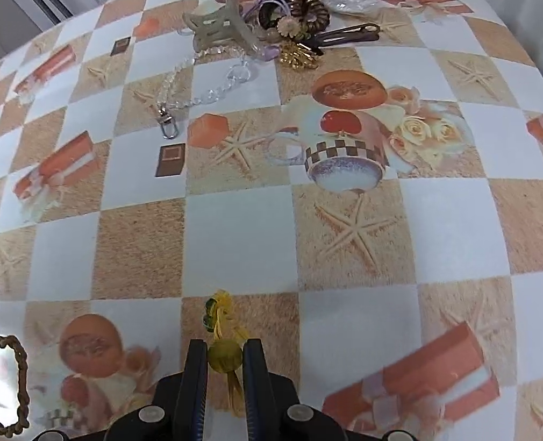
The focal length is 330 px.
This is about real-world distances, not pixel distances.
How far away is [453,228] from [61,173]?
0.29m

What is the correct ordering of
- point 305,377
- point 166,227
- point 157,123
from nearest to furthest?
point 305,377 → point 166,227 → point 157,123

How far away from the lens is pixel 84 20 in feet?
1.06

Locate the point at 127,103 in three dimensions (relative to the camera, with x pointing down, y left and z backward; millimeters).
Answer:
(-102, 116, -247)

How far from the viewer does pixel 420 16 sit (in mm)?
249

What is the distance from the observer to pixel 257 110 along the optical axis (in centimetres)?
22.2

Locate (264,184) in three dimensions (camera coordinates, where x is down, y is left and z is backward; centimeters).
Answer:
(-2.2, 0.4, -19.9)

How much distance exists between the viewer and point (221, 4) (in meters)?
0.28

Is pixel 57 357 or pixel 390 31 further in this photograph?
pixel 390 31

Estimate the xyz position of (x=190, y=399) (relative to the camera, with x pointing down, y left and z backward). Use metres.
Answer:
(0.045, 0.019, -0.072)

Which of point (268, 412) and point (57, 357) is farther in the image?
point (57, 357)

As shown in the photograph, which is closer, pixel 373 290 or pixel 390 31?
pixel 373 290

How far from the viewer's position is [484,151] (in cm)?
19.1

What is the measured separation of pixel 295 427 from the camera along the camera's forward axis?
65mm

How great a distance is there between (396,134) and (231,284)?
0.14 meters

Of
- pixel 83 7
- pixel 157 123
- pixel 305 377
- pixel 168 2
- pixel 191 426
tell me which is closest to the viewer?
pixel 191 426

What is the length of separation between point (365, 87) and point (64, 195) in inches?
9.46

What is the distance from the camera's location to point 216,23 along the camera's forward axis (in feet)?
0.80

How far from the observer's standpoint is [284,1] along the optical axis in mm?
237

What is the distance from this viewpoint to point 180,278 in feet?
0.60

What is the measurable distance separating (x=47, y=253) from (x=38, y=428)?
13.3 cm

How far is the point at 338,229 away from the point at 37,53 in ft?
1.44

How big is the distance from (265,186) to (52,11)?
86.5 centimetres
